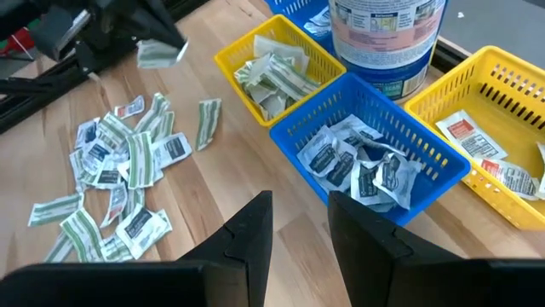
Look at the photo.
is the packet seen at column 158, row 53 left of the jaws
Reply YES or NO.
YES
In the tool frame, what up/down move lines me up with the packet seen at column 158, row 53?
The TCP, moving up or down in the gripper's frame to center on the packet seen at column 158, row 53, needs to go 5.3 cm up.
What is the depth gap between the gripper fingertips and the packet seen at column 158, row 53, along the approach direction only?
In the gripper's forward direction, the gap from the tips to the packet seen at column 158, row 53 measures 23.8 cm.
